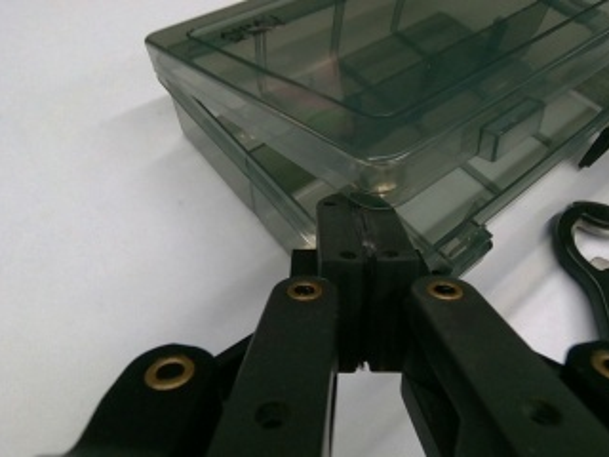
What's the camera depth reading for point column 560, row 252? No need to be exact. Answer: 6 inches
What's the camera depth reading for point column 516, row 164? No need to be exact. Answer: 8 inches
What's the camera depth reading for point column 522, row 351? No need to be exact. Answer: 2 inches
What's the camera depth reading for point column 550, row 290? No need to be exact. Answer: 6 inches
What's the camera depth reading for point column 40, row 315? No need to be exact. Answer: 6 inches
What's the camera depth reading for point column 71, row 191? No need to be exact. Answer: 7 inches
